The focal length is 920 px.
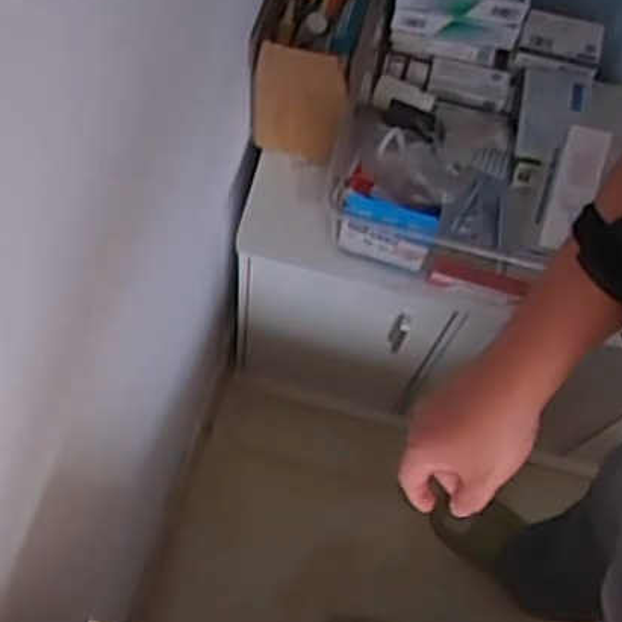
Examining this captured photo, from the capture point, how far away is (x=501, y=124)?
3.578 ft

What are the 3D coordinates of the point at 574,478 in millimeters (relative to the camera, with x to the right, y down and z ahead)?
(395, 253, 1408)

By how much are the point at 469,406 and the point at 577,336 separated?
0.086 meters

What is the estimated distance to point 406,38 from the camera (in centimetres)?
108.8

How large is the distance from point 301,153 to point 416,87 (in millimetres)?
159

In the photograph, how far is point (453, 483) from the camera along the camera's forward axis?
666 mm

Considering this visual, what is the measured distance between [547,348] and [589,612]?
2.879ft

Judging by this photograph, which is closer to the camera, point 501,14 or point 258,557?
point 501,14

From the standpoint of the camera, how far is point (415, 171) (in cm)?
100.2

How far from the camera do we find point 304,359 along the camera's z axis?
4.976 ft

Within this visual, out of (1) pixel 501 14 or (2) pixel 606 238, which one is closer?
(2) pixel 606 238

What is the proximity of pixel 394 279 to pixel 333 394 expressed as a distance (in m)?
0.553

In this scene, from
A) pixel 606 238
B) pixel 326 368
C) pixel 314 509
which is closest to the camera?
pixel 606 238

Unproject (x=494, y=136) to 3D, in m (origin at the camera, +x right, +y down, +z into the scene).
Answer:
(0.212, -0.202, 1.088)

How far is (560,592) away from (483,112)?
27.86 inches

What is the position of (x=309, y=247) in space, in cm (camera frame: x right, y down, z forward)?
(-0.3, -7.4, 106.8)

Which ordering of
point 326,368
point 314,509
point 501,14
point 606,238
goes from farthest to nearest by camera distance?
point 314,509, point 326,368, point 501,14, point 606,238

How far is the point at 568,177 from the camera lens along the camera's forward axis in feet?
3.141

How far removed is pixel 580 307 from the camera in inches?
22.53

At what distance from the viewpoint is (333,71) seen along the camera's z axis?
3.109ft

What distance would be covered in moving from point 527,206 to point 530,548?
56.8 centimetres

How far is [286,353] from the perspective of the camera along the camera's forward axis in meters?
1.510

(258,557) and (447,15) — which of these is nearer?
(447,15)
